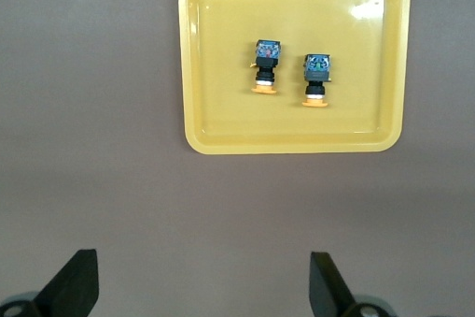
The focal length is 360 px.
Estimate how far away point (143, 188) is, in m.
0.613
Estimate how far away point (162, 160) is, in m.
0.601
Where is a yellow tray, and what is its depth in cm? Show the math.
Pixel: (350, 15)
Opposite edges: (182, 65), (405, 60)
Apparent size = √((405 - 182)² + (65 - 60)²) = 223 px
Actual size ≈ 33.0 cm
Distance from the camera = focal length × actual size / apparent size = 360 × 33.0 / 223 = 53.3 cm
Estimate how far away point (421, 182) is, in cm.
59.0
